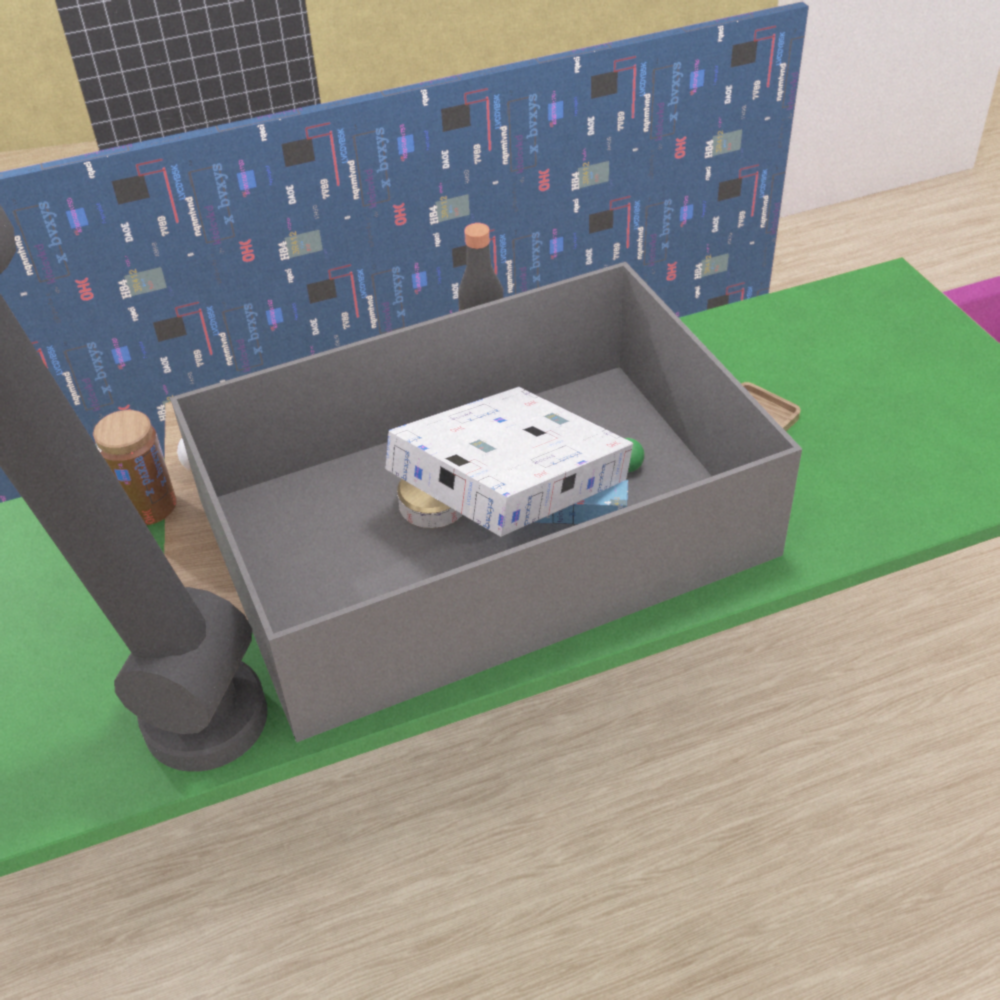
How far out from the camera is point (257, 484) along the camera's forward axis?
1571 millimetres

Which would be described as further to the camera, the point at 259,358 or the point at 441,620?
the point at 259,358

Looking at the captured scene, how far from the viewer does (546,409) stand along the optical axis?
1.525 metres

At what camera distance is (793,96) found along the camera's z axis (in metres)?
2.048

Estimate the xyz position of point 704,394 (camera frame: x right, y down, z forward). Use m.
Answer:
(0.248, -0.128, 1.496)

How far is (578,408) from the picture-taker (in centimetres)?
165.1

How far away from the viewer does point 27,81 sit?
3.912 metres

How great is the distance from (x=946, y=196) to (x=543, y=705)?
217.7cm

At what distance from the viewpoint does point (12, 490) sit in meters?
1.997

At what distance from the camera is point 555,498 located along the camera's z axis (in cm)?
139.5

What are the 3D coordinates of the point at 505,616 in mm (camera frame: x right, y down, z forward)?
(6, 123, 1306)

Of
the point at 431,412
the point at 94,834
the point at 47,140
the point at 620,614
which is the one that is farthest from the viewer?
the point at 47,140

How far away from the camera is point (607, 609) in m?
1.376

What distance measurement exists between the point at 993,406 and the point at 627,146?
72.8 cm

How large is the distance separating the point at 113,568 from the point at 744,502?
664mm

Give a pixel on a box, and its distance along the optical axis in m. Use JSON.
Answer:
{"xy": [508, 459], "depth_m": 1.395}

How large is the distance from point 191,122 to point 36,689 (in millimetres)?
1581

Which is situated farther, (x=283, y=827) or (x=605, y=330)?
(x=283, y=827)
